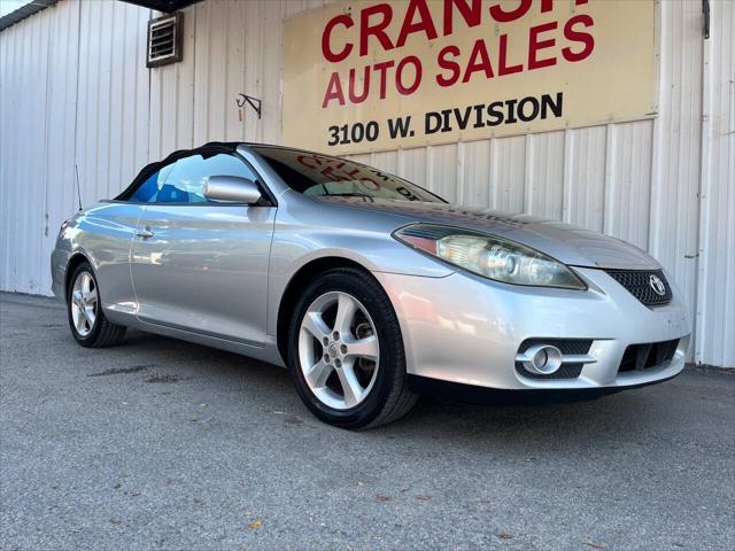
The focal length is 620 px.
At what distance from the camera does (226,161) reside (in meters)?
3.83

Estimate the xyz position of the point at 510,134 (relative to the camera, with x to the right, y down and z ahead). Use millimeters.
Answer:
(1299, -1278, 5664)

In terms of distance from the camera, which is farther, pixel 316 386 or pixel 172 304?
pixel 172 304

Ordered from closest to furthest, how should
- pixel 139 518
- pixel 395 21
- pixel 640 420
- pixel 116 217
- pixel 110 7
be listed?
1. pixel 139 518
2. pixel 640 420
3. pixel 116 217
4. pixel 395 21
5. pixel 110 7

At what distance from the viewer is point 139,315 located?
13.6 ft

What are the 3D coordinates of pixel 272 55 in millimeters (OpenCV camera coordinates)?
(-1179, -2736, 7754)

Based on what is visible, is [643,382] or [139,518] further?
[643,382]

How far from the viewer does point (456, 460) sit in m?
2.62

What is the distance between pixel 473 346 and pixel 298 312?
3.21 ft

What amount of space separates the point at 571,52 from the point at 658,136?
103 centimetres

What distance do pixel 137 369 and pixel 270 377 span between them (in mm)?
940

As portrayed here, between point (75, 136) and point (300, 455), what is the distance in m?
9.56

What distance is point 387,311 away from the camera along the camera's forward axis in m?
2.69

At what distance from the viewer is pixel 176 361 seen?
177 inches

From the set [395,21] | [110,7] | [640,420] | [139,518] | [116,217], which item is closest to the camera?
[139,518]

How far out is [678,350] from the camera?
2.98m

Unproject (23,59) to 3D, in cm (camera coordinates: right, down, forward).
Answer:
(-629, -396, 1139)

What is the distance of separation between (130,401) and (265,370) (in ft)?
3.39

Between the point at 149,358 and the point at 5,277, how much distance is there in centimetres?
857

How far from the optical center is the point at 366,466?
252cm

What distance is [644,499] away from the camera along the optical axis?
2309 mm

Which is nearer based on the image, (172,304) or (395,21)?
(172,304)

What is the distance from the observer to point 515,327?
7.93 ft
